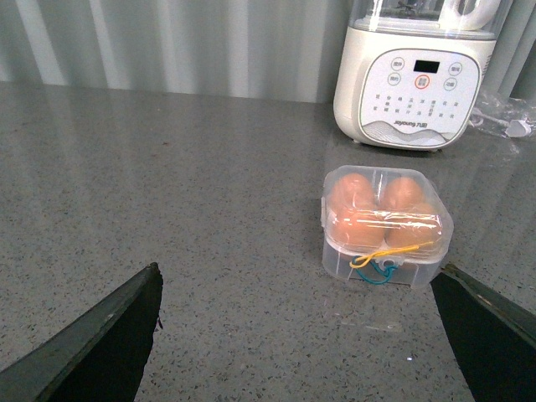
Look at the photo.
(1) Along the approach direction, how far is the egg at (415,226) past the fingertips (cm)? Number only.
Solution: 14.0
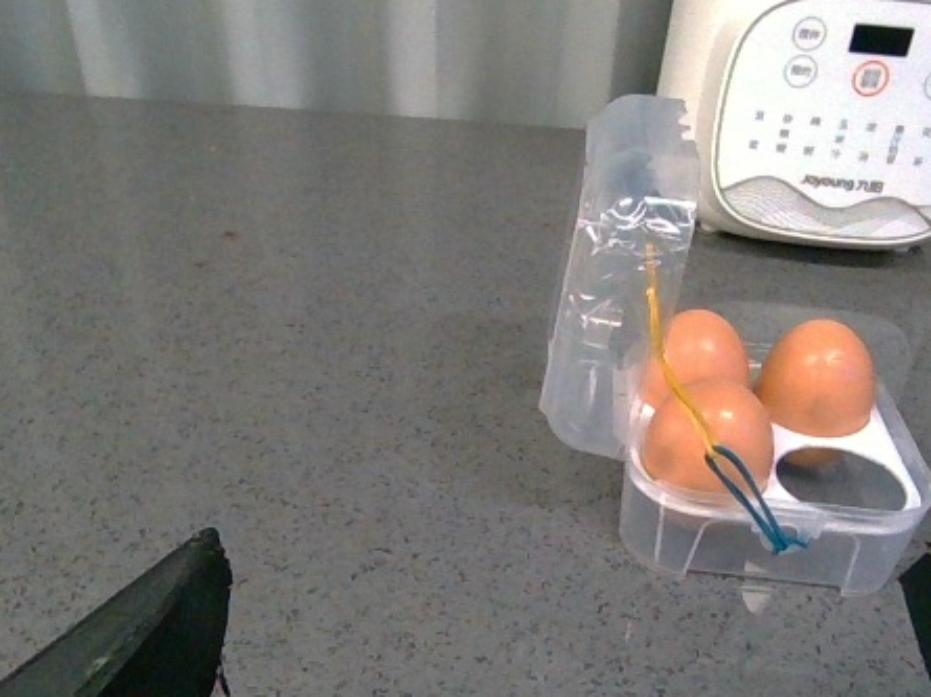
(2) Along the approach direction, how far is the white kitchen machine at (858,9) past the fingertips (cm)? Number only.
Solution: 40.6
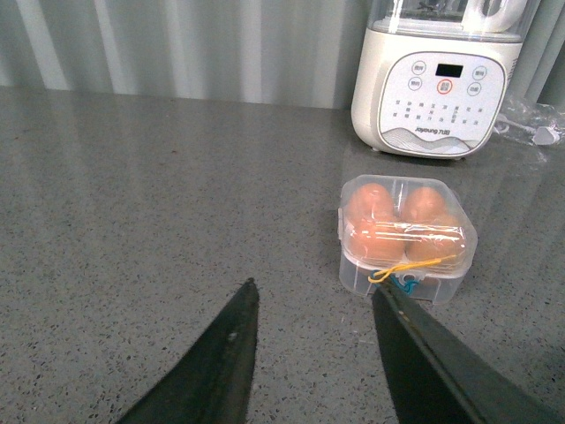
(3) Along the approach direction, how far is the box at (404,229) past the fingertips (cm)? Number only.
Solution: 15.3
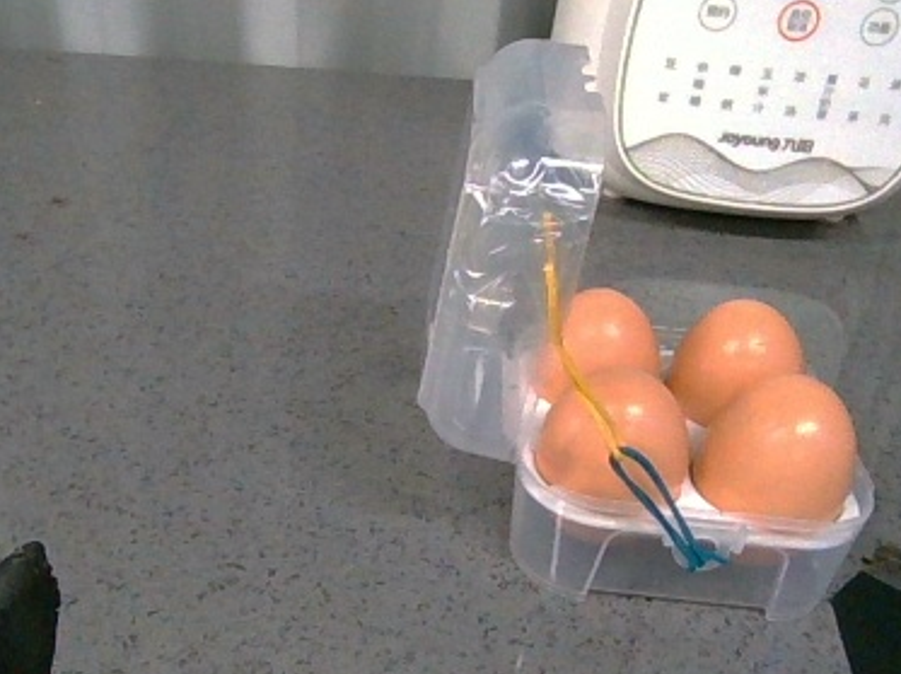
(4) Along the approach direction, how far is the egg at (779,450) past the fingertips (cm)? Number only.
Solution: 14.1
